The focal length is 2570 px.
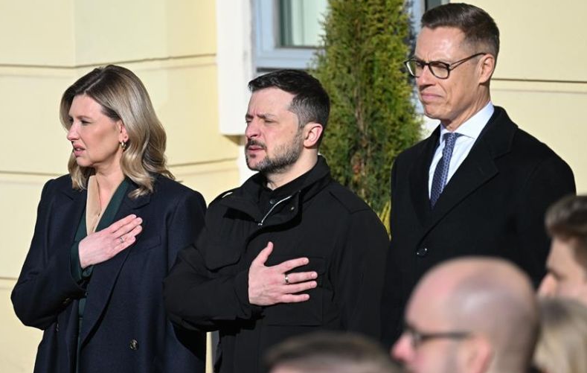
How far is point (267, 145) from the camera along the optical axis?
885 centimetres

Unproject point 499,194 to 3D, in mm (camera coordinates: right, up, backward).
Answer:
(646, -26, -8056)

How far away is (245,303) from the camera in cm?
850

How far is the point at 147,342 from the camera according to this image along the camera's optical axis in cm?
959

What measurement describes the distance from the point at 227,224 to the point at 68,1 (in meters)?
5.26

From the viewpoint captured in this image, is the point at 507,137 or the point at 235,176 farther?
the point at 235,176

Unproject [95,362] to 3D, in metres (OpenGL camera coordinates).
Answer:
(-0.74, -0.66, -9.66)

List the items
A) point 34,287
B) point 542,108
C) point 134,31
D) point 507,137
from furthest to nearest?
point 134,31 > point 542,108 > point 34,287 > point 507,137

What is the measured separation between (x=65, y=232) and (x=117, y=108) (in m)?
0.56

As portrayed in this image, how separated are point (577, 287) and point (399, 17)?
25.2 feet

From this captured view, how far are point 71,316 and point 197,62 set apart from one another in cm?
560

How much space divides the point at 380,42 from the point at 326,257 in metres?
4.92

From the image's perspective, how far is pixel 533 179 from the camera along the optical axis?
26.1 ft

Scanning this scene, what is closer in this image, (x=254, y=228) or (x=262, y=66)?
(x=254, y=228)

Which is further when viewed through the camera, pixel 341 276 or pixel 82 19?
pixel 82 19

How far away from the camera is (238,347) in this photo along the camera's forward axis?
8687 millimetres

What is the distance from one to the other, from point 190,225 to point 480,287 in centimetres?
484

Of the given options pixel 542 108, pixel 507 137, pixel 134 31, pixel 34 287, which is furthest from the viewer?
pixel 134 31

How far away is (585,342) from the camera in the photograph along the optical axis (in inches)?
217

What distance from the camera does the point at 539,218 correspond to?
7853mm

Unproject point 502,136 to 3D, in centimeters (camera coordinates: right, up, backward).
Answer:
(67, 16, -825)

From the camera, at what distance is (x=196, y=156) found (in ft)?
49.6

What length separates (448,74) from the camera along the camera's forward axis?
8267mm
